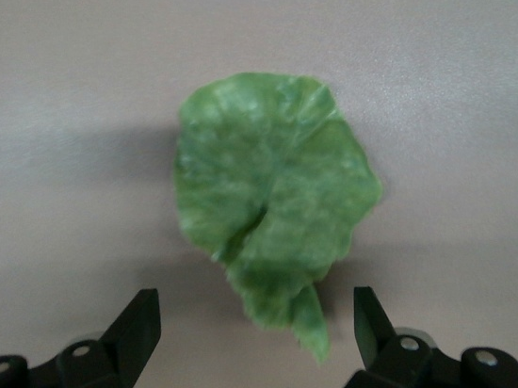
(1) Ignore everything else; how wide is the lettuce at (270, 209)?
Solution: 9.8 cm
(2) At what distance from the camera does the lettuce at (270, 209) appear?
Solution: 18.6 cm
